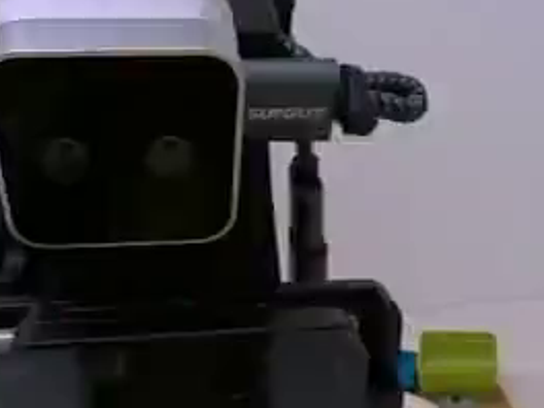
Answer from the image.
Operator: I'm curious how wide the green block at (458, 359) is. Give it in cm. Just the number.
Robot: 6.3
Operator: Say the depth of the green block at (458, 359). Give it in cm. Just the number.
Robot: 66.5
